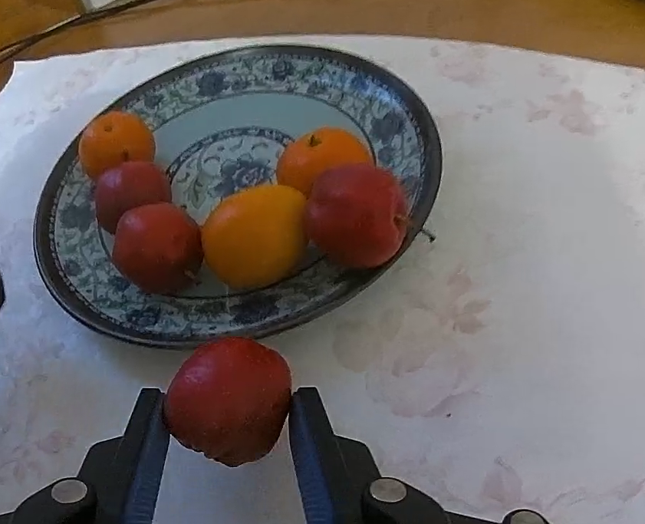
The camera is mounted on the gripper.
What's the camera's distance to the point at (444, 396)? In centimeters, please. 13.9 cm.
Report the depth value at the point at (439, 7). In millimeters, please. The camera is 304 mm from the point at (439, 7).
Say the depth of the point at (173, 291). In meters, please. Looks like 0.162 m.
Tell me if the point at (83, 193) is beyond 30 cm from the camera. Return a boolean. false
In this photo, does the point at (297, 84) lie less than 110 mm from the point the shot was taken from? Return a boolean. false
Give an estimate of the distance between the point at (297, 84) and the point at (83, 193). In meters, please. Estimated: 0.120 m.
